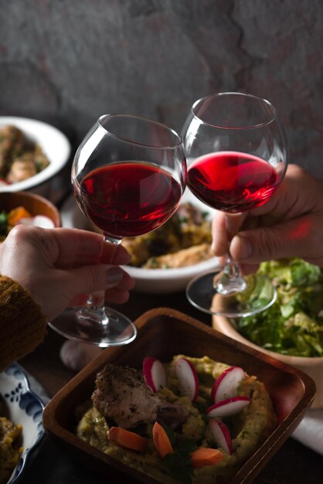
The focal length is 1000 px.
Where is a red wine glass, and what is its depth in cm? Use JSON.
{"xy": [122, 205], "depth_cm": 73.8}
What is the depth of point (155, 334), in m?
0.842
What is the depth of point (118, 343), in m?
0.808
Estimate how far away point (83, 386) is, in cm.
77.6
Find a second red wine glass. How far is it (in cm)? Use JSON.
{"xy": [233, 185], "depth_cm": 82.2}
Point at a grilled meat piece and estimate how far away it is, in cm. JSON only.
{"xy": [132, 400], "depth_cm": 74.5}
